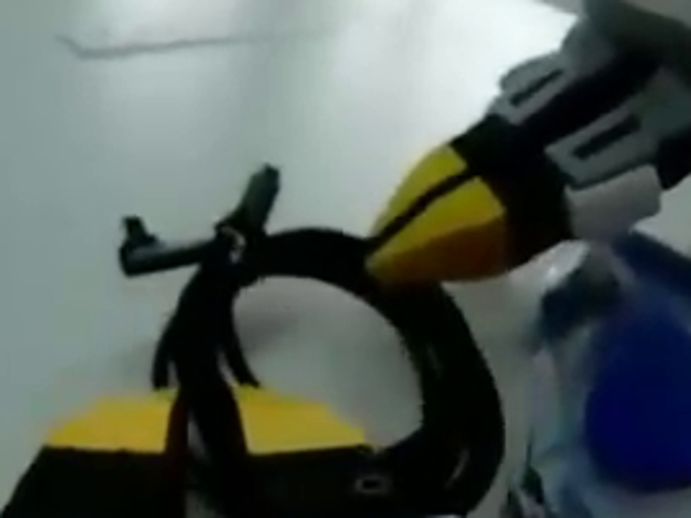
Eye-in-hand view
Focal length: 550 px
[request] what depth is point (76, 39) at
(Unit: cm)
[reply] 33.3 centimetres
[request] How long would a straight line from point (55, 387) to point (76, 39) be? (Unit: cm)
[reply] 30.0 centimetres
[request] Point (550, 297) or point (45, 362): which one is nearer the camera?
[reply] point (45, 362)
